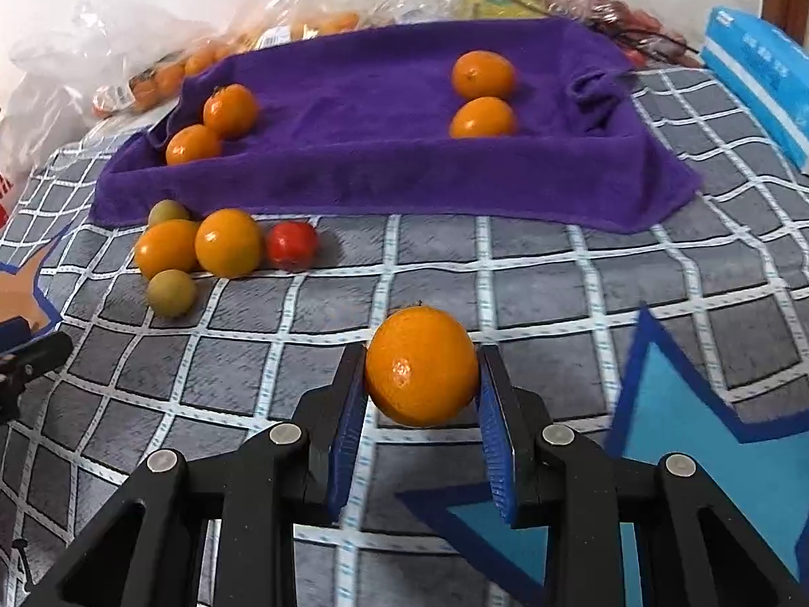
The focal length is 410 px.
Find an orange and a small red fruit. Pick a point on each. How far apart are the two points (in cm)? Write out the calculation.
Orange: at (419, 356), depth: about 10.1 cm
Small red fruit: at (292, 241), depth: about 17.9 cm
Gap in the image plane: about 6.5 cm
Depth gap = 17.9 - 10.1 = 7.8 cm
Straight-line distance = sqrt(gap in the image plane^2 + depth gap^2) = sqrt(6.5^2 + 7.8^2) = 10.2 cm
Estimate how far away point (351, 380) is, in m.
0.099
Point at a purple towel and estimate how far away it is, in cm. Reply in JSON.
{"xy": [348, 132], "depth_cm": 26.4}
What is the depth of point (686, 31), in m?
0.320
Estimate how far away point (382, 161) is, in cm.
18.9
